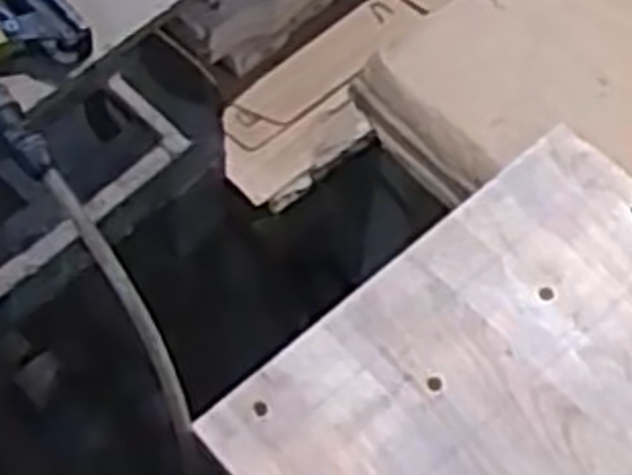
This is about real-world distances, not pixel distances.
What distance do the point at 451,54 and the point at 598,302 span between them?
0.24 m

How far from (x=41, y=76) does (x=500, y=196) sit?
13.01 inches

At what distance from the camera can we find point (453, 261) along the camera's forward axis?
2.683 ft

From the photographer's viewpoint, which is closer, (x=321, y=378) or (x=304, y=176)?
(x=321, y=378)

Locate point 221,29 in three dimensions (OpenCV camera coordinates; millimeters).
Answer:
(-77, -169, 952)

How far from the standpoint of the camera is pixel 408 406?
767 mm

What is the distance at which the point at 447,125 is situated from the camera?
894 millimetres

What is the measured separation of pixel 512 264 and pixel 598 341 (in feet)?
0.25

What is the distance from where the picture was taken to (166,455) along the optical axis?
4.574ft

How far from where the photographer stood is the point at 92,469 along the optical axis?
4.604 feet

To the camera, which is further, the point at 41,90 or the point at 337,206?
the point at 337,206

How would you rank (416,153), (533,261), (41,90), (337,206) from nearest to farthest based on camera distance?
(41,90)
(533,261)
(416,153)
(337,206)

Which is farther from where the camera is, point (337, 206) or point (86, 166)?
point (337, 206)

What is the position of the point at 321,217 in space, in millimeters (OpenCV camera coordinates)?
(6, -23, 1339)

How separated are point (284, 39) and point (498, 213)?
0.29m

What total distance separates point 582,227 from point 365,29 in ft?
1.03

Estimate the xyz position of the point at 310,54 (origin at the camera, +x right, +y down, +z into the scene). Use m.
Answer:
(-0.004, -0.160, 1.029)

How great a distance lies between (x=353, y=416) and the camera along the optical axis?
76.1 cm

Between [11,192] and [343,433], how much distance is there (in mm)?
293

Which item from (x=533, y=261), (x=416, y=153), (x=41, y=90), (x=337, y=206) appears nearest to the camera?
(x=41, y=90)

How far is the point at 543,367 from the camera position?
0.79 metres

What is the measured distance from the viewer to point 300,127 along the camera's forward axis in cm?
100.1

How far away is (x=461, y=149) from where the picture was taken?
891 mm
